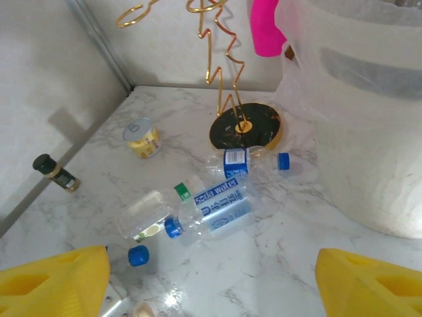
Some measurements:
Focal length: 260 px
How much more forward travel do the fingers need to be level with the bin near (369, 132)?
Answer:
14.8 centimeters
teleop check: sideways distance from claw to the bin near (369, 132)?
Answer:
Right 13.7 centimeters
